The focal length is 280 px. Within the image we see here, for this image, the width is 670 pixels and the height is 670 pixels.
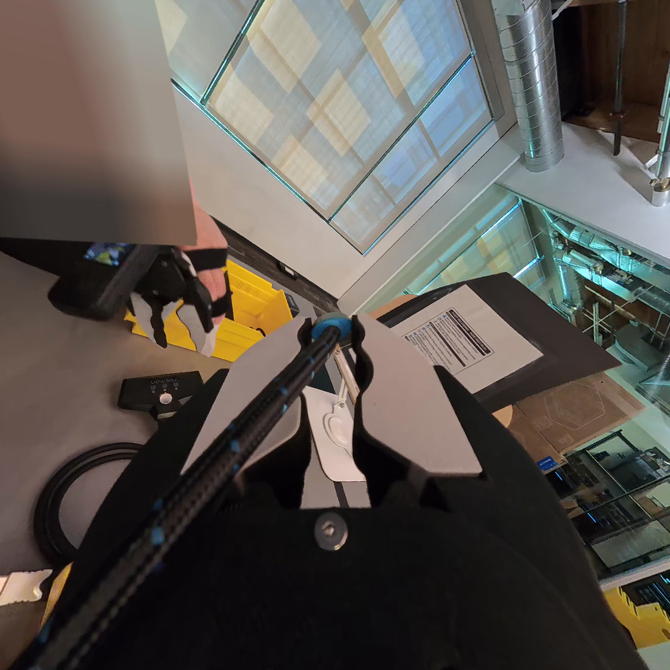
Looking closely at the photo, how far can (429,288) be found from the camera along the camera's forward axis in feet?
15.494

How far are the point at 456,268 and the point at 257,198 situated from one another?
3.284 metres

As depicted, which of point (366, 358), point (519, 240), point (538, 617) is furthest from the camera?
point (519, 240)

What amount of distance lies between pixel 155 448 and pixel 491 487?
0.258 feet

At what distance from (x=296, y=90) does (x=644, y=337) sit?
22.041 ft

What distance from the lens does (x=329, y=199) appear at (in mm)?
3152

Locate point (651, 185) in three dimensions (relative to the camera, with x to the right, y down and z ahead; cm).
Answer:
(254.9, -120.5, 226.5)

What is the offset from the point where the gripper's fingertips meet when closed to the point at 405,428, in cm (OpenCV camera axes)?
(2.0, 3.1, -7.1)

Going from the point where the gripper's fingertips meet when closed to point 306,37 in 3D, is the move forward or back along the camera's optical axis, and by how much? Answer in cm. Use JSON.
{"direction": "forward", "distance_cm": 206.5}

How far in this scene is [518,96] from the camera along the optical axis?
2413mm

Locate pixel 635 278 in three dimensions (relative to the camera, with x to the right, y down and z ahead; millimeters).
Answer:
(3551, -666, 3324)

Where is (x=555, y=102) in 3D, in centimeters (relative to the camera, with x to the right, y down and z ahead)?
(189.3, -199.8, 241.1)

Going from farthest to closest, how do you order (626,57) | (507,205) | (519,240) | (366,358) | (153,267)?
(519,240) > (507,205) > (626,57) > (153,267) > (366,358)

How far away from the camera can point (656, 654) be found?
108.92 inches

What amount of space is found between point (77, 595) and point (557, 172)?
3949 millimetres

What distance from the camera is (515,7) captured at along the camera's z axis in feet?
6.012

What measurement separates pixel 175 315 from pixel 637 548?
7223 mm

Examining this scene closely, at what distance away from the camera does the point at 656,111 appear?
2432 millimetres

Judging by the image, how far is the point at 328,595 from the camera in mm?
43

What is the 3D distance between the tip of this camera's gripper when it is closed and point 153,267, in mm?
230

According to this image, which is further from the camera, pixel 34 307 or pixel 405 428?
pixel 34 307

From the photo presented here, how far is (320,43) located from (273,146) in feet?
2.694

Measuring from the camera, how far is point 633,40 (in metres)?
2.222

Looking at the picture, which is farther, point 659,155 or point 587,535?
point 587,535

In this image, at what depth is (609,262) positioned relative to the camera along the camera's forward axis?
10.306ft

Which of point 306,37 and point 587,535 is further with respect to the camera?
point 587,535

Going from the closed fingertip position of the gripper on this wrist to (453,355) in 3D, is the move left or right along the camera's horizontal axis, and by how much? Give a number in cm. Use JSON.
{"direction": "right", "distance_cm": 21.8}
